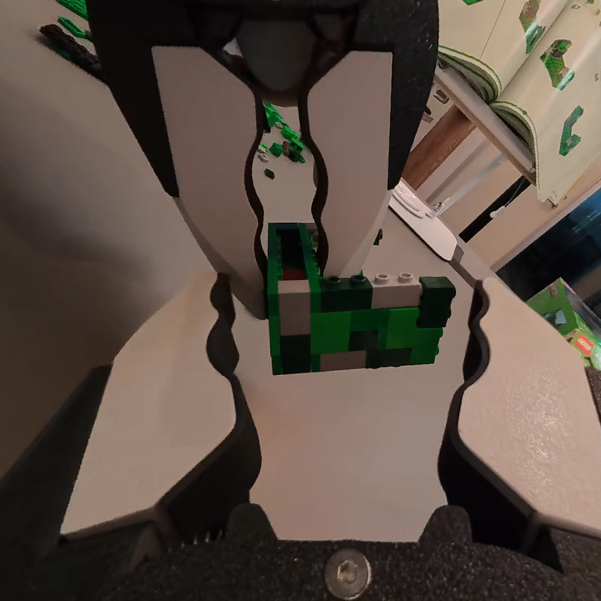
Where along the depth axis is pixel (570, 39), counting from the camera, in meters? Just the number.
0.432
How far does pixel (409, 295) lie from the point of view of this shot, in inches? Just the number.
4.9
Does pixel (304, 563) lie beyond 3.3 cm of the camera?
yes
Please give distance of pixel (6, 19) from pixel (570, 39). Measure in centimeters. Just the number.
54.8
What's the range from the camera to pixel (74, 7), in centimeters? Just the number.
33.6
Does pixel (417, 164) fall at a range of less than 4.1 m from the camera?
yes
